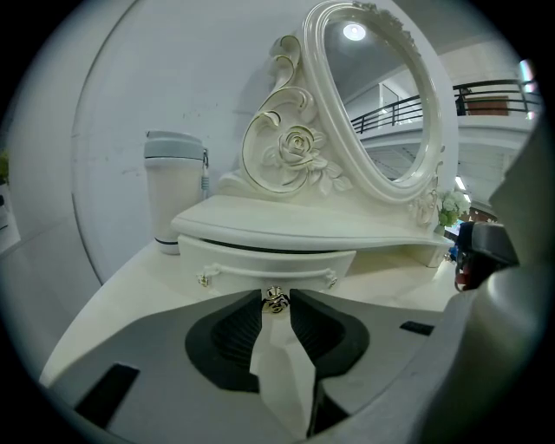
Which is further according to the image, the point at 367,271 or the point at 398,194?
the point at 398,194

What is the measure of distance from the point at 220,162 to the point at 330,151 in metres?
0.21

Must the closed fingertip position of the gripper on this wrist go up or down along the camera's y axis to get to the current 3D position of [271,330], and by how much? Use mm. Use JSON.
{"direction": "down", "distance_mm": 62}

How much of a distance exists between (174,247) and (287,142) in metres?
0.23

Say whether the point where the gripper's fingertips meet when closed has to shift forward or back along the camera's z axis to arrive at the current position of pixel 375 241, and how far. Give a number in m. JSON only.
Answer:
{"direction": "forward", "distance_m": 0.022}

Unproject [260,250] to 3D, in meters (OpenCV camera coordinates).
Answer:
(-0.013, 0.022, 0.095)

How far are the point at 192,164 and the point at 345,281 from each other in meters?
0.29

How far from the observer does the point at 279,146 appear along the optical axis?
0.18 meters

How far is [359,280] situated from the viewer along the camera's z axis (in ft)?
0.65

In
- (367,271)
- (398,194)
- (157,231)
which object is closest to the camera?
(157,231)

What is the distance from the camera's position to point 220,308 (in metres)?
0.07

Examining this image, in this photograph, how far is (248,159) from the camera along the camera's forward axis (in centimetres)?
19.3

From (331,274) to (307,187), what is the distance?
6.36 inches

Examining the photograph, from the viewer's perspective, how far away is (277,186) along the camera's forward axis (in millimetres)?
220

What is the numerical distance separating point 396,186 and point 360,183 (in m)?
0.12

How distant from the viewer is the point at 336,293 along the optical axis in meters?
0.17

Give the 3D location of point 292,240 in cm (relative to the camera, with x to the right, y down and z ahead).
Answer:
(1.2, 1.5, 9.9)

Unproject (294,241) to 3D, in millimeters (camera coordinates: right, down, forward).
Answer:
(13, 16, 99)

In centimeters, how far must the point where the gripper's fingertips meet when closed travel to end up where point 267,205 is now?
11.8

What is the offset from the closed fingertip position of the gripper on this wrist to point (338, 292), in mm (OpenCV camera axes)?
(82, 53, 59)

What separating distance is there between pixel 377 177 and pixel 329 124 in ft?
0.48

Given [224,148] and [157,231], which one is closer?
[157,231]

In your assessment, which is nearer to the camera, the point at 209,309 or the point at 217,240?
the point at 209,309

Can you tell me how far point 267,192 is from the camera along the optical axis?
220mm

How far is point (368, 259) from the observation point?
26.1 centimetres

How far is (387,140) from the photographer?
2357mm

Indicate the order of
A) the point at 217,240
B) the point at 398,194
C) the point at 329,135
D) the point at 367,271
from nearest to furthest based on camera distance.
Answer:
the point at 217,240 → the point at 329,135 → the point at 367,271 → the point at 398,194
